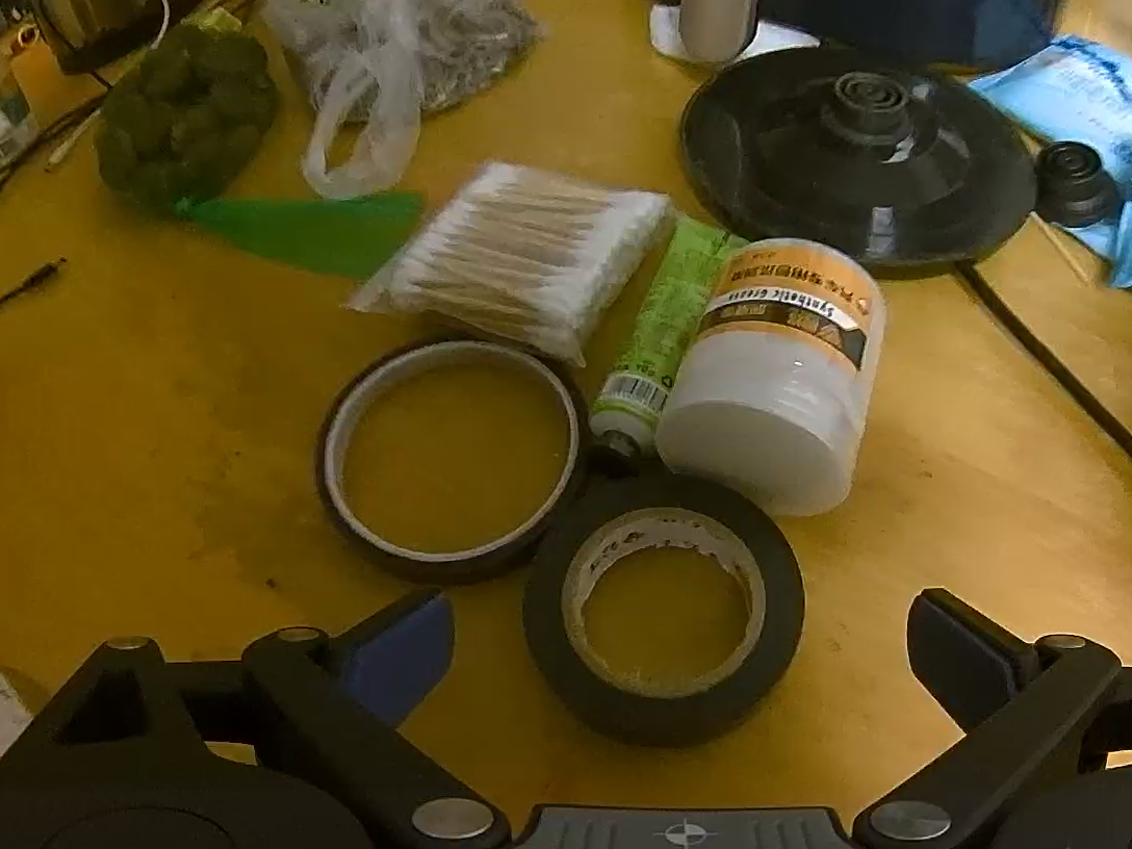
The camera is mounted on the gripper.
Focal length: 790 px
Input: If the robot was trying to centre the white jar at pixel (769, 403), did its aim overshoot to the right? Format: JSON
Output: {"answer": "no"}
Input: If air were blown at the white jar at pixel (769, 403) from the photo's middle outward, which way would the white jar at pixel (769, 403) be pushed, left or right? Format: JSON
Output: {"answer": "right"}
